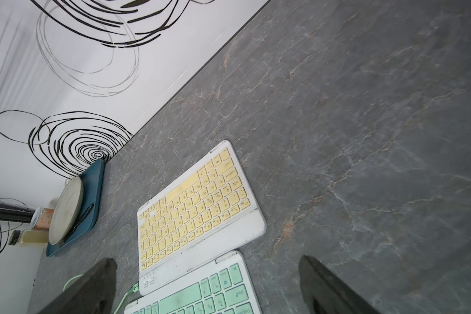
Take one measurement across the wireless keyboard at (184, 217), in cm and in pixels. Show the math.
True size ≈ 14.9 cm
Endpoints: (168, 185), (208, 262)
Size in the image = √((208 − 168)² + (262 − 185)²) = 87 px
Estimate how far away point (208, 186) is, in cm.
30.2
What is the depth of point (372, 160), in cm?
18.8
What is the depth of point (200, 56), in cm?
45.7
